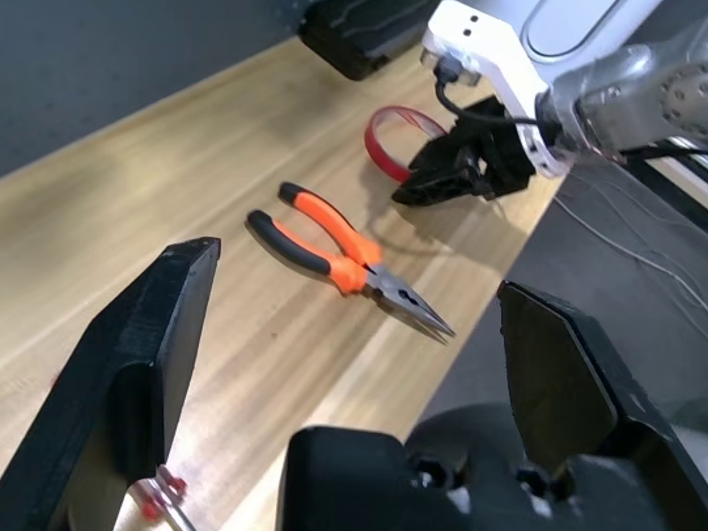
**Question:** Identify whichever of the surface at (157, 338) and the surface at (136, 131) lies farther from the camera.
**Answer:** The surface at (136, 131).

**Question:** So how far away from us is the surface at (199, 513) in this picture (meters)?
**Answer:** 0.252 metres.

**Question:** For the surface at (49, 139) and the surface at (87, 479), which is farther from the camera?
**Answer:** The surface at (49, 139).

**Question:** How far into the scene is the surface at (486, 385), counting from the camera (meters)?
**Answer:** 1.040 metres.

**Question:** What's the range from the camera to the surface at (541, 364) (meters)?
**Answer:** 0.107 metres.

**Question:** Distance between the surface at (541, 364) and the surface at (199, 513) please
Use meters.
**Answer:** 0.210 metres.

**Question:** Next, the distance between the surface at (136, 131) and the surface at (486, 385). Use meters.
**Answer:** 0.853 metres.

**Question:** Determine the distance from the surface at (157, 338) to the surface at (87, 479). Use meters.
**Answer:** 0.023 metres.

